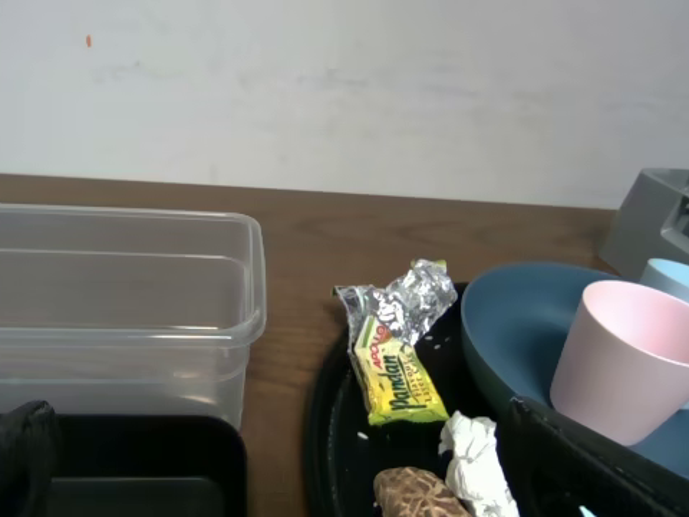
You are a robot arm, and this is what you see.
Q1. Suppose a sheet of paper hides the photo's left half. Would most of the white tissue at <475, 481> be hidden?
(A) yes
(B) no
A1. B

Q2. Suppose the arm on whichever side of the frame is closer handles the white tissue at <475, 481>. Is that the left-side arm?
(A) no
(B) yes
A2. A

